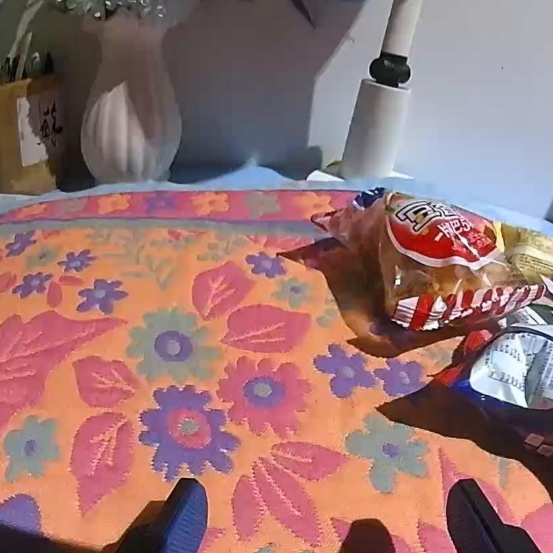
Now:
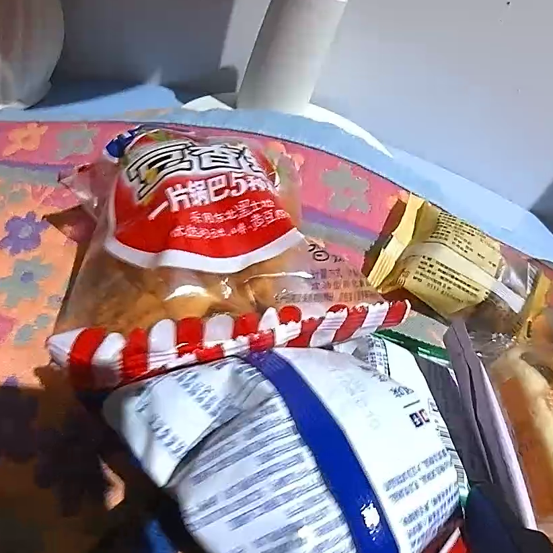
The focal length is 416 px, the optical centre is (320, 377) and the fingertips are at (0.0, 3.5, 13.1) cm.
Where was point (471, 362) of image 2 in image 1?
out of view
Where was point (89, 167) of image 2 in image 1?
[329, 215]
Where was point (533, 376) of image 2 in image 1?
out of view
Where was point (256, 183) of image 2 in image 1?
[471, 224]
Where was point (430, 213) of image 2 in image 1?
[509, 230]
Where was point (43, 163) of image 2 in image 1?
[244, 219]
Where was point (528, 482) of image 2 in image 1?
out of view
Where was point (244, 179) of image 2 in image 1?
[466, 222]
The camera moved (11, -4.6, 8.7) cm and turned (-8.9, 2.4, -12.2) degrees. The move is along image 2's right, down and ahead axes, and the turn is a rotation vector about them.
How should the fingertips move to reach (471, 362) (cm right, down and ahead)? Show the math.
Match in image 1: out of view, so can't triangulate
Depth by eye: about 14.8 cm
Right of the camera: about 5.7 cm
Down from the camera: about -0.5 cm
Offset = (right, down, depth) - fingertips = (5.7, -0.5, 14.8) - (0.0, 3.5, 13.1) = (5.7, -4.0, 1.7) cm
Between the fingers? no
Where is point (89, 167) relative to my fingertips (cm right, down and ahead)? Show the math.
Match in image 1: (329, 215)
Lens distortion: too large to triangulate
Depth by eye: about 12.4 cm
Right of the camera: about -8.7 cm
Down from the camera: about -7.9 cm
Offset = (right, down, depth) - fingertips = (-8.7, -7.9, 12.4) - (0.0, 3.5, 13.1) = (-8.7, -11.4, -0.7) cm
Between the fingers? no
